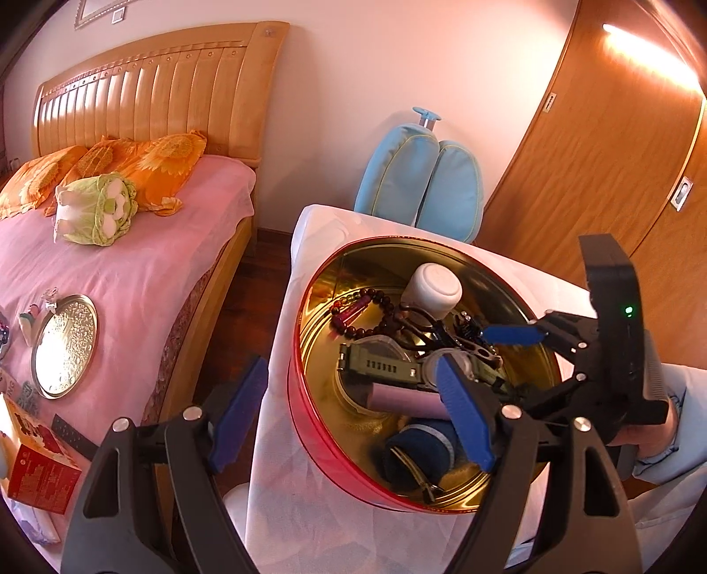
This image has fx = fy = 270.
### how far away is the point at (406,154) from the camera in this shot
Give it in m.
0.700 m

### Give me the range from the camera to the point at (430,214). Give it in m.
0.838 m

### Camera distance of the bed at pixel (132,264)? Give it in m.
0.498 m

### Which object has the greater depth, the point at (501,409) or the point at (202,234)?
The point at (202,234)

